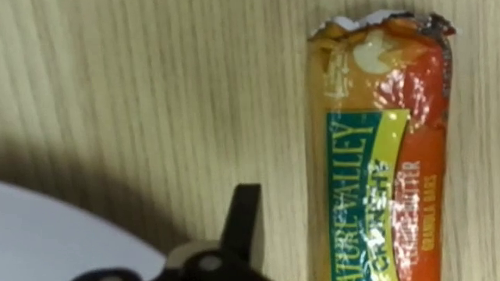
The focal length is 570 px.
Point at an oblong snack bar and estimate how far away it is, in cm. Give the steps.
Location: (378, 56)
Endpoints: (309, 168), (443, 175)
Size in the image = √((443 - 309)² + (175 - 168)²) = 134 px
True size ≈ 4.1 cm
Distance from the camera = focal length · true size / size in the image = 570 · 4.1 / 134 = 17.4 cm
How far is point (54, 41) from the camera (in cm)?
17.6
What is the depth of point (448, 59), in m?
0.168
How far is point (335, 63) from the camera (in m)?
0.167
